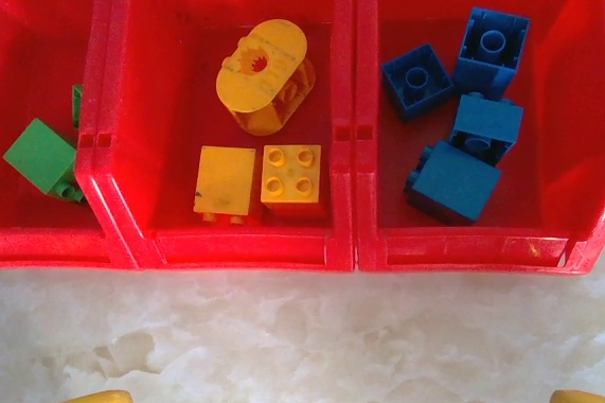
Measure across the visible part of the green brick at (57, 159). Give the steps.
Real span ≈ 3.2 cm
Opposite edges: (35, 186), (70, 144)
Span in pixels = √((70 − 35)² + (186 − 144)²) = 55 px
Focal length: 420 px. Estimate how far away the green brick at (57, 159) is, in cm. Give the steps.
Depth = focal length × real span ÷ span in pixels = 420 × 3.2 ÷ 55 = 24.4 cm
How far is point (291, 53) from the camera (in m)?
0.238
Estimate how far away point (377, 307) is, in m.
0.250
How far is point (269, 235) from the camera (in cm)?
21.7
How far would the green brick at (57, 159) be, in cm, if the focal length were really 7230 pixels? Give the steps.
Depth = focal length × real span ÷ span in pixels = 7230 × 3.2 ÷ 55 = 420.7 cm
